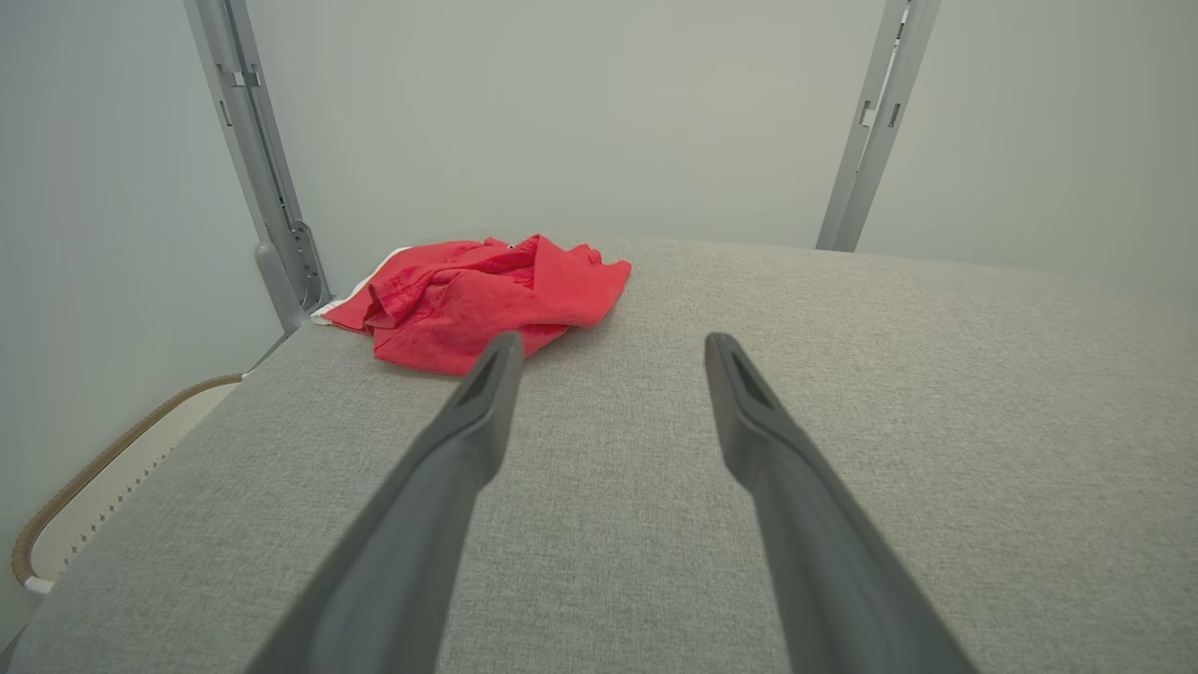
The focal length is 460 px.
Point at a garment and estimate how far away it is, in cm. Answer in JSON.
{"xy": [460, 291], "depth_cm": 28.0}
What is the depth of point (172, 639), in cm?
17.8
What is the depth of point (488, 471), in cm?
8.4
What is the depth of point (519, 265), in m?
0.339
